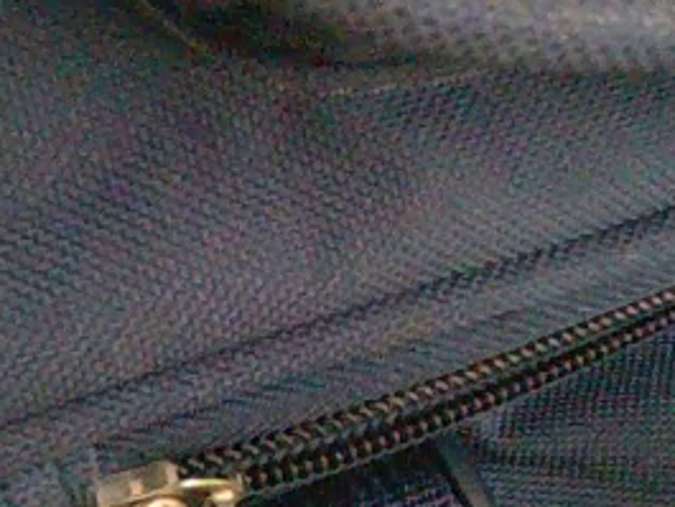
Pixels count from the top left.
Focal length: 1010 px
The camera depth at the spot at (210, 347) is 7.6 cm.
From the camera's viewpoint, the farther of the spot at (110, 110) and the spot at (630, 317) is the spot at (630, 317).
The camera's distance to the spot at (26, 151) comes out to 6.8 cm.
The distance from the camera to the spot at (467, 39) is 7.1 cm.
